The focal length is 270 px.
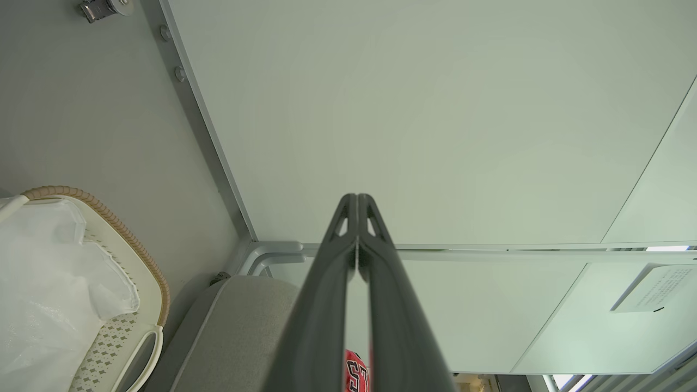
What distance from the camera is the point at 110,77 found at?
19.60 inches

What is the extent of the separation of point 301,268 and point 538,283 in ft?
2.600

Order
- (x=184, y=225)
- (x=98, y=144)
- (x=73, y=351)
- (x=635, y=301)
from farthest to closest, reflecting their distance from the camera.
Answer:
(x=635, y=301)
(x=184, y=225)
(x=98, y=144)
(x=73, y=351)

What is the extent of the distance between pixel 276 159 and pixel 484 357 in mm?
1196

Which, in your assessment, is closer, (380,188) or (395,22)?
(395,22)

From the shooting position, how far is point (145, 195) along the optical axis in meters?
0.582

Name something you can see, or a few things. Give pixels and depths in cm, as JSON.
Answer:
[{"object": "wall panels", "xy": [436, 108], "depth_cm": 61.4}]

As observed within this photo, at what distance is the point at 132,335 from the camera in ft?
1.426

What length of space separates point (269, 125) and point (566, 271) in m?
0.981

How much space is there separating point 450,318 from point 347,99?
0.849 meters

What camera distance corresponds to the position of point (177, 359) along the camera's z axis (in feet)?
1.938

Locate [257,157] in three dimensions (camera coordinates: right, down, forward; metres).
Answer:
(-0.260, -0.137, 0.723)

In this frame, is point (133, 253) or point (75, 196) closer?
point (75, 196)

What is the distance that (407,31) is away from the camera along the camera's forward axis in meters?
0.537

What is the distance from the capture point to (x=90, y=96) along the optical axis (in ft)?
1.513

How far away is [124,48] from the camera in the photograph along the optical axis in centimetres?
52.6

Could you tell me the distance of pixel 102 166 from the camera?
0.484 metres

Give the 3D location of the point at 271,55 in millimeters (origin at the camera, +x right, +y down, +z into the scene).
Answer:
(-179, -337, 579)
